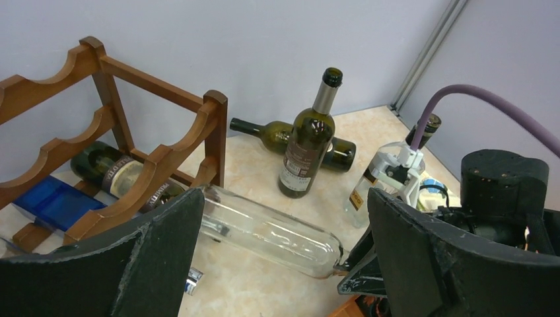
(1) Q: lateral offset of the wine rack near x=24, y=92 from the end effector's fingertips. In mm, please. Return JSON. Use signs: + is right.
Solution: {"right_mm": -316}
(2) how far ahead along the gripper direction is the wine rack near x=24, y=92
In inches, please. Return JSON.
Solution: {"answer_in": 7.8}
